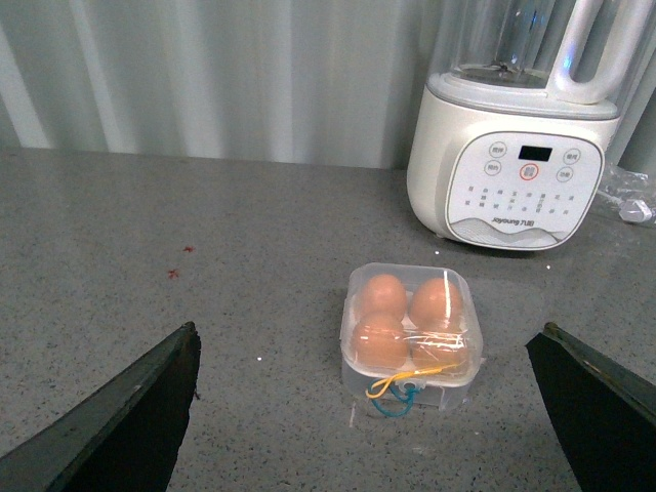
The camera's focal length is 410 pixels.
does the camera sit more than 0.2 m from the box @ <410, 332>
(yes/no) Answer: yes
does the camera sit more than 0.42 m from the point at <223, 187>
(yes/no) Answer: yes
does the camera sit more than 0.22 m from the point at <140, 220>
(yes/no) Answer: yes
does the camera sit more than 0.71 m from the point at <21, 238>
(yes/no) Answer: no
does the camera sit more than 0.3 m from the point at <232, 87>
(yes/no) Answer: yes
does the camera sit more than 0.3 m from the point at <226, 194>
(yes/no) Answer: yes
